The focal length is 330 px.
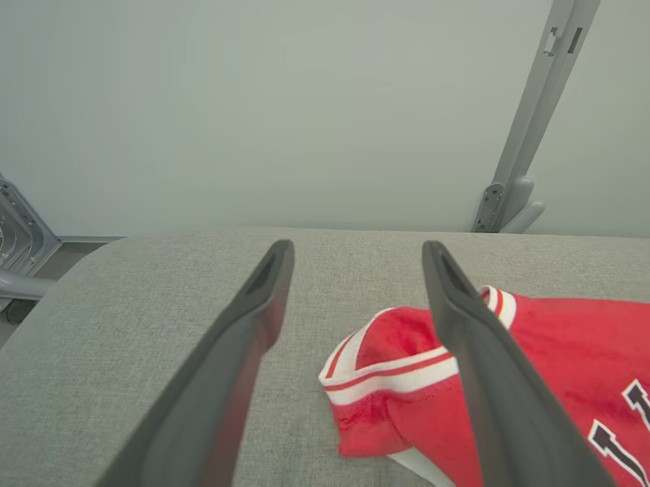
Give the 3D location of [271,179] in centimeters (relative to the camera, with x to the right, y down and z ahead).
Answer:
(-10.3, -12.4, 64.6)

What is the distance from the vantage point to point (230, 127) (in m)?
0.576

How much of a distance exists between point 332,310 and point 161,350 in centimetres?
13.5

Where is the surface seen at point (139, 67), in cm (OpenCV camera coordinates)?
(-28.9, -27.5, 51.7)

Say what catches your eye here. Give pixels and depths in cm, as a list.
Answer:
- white-striped collar (388, 368): 19.2 cm

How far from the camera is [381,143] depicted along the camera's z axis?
1.873 ft

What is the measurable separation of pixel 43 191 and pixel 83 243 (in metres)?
0.160

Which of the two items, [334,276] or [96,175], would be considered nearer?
[334,276]

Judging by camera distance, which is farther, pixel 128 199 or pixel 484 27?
pixel 128 199

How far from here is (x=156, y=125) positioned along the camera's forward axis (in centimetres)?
58.6

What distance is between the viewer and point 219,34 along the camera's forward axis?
0.474 metres

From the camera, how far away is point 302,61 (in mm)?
488

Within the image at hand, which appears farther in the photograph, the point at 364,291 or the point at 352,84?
the point at 352,84

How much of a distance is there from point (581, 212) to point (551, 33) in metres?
0.379

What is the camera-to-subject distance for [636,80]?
45.4 cm

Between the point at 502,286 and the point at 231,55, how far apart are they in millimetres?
483

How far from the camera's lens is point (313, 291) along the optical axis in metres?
0.296

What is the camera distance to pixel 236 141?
1.950 ft
